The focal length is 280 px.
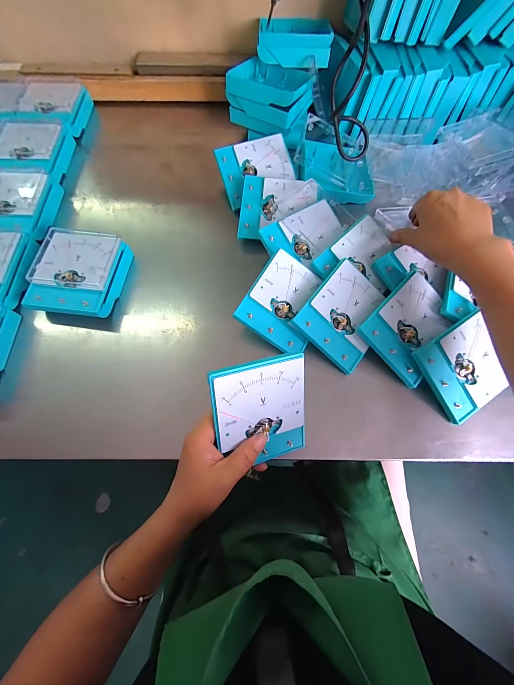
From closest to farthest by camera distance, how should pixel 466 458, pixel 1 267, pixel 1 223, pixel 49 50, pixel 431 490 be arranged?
1. pixel 466 458
2. pixel 1 267
3. pixel 1 223
4. pixel 49 50
5. pixel 431 490

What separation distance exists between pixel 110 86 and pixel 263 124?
0.315 meters

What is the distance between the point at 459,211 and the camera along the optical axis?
0.981 ft

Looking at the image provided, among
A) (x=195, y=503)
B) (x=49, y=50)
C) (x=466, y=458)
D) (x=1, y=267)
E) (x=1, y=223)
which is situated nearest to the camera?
(x=195, y=503)

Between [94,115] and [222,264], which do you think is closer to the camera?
[222,264]

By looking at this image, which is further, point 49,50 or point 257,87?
point 49,50

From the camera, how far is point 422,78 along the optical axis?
409 mm

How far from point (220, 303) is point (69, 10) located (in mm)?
569

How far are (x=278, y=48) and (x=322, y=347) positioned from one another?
47.2 cm

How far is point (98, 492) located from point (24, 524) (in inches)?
11.31

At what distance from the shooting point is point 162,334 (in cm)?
37.0

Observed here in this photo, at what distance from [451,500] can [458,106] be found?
45.00 inches

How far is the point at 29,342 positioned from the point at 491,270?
0.552 meters

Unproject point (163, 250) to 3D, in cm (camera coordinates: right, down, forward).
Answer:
(-13.8, -13.6, 41.7)

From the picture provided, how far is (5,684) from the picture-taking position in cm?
23.4

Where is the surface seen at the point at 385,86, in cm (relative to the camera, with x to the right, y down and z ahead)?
(19.1, -38.2, 42.0)

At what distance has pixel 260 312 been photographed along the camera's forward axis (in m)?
0.346

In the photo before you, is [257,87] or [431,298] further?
[257,87]

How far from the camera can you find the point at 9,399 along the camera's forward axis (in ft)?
1.185

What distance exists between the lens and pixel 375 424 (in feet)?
1.083

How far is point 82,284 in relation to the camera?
14.23 inches

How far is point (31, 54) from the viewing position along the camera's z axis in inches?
19.74

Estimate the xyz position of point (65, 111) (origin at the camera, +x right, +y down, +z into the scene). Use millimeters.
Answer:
(-323, -389, 474)
